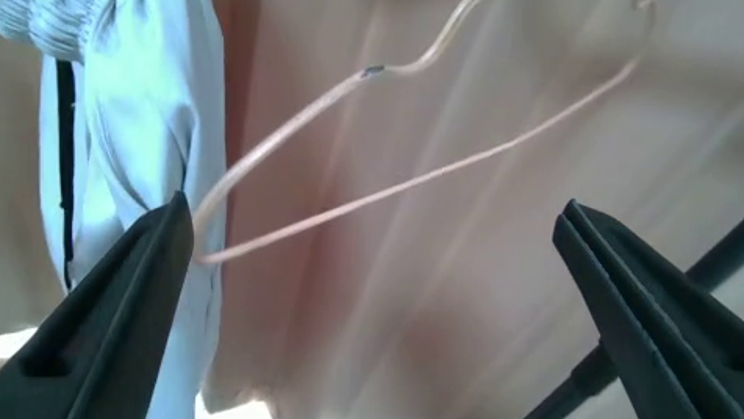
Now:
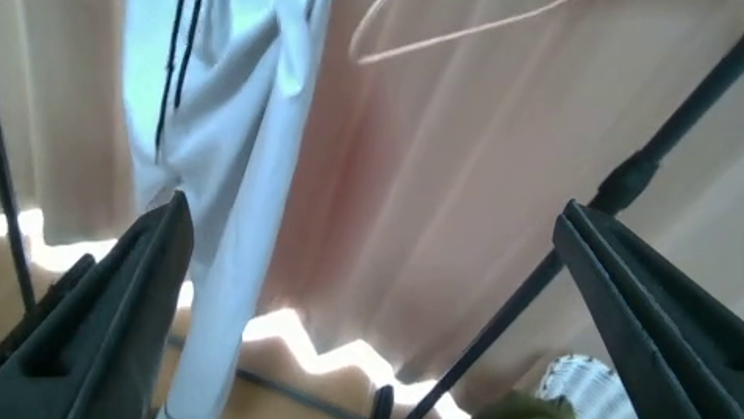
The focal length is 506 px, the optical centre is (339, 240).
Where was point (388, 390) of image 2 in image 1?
out of view
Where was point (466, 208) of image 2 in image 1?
[453, 314]
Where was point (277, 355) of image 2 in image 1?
out of view
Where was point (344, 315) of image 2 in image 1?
[320, 407]
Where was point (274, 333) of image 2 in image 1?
out of view
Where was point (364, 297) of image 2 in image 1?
[342, 393]
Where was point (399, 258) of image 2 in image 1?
[378, 358]
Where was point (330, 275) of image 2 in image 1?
[303, 371]
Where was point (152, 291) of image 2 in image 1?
on the gripper
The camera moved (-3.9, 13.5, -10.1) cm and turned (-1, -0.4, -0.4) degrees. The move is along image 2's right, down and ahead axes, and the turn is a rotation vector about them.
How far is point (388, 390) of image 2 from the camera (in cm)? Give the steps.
Match in image 1: out of view, so can't triangulate
Estimated depth ≈ 107.3 cm
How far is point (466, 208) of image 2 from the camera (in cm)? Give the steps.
Match in image 1: (453, 314)
Lens distortion: small
Without the rotation = (453, 314) rotated by (1, 0.4, 0.4) degrees = (456, 306)
Disparity in y = 306 - 208 = 98 px
Pixels from centre = 306 - 240 = 66 px
Depth = (focal length * move down - pixels from centre * move ahead) / disparity = (506 * 13.5 - 66 * (-10.1)) / 98 = (6831 - (-666.6)) / 98 = 7497.6 / 98 = 76.5 cm
